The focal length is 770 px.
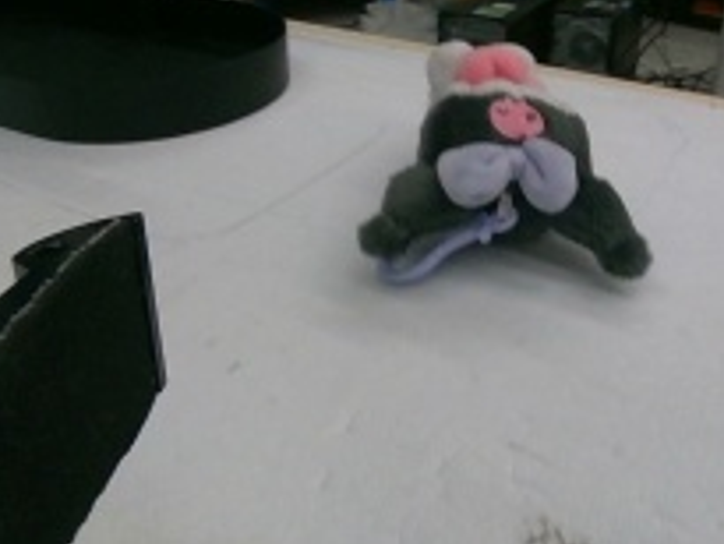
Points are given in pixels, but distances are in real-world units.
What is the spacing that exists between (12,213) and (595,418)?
23.8 centimetres

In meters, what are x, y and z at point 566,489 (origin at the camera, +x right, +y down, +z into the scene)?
(0.050, 0.052, 0.185)

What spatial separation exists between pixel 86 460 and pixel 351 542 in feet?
0.363

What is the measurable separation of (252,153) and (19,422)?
295 millimetres

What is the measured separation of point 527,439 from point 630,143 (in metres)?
0.198

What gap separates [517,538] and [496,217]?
107 millimetres

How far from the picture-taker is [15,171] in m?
0.350

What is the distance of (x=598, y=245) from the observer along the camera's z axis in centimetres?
24.6

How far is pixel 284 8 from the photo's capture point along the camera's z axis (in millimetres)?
2835

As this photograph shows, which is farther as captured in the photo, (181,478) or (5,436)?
(181,478)

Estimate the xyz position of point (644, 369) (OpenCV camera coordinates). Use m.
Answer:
(0.082, 0.028, 0.217)

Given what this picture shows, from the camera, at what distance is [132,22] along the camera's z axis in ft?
1.696

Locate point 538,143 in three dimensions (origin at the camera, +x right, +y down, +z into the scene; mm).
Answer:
(58, -42, 246)

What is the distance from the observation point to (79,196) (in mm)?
328

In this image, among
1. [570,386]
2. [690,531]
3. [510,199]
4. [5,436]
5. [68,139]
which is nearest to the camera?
[5,436]

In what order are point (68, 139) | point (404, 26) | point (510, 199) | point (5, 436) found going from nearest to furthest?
point (5, 436)
point (510, 199)
point (68, 139)
point (404, 26)

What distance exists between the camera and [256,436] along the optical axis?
0.207 metres

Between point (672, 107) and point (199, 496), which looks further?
point (672, 107)

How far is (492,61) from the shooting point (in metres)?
0.294

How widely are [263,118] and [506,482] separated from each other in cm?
25.4

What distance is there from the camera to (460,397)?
0.214 meters

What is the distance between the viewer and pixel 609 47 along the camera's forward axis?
1635mm

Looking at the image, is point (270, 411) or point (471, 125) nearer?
point (270, 411)
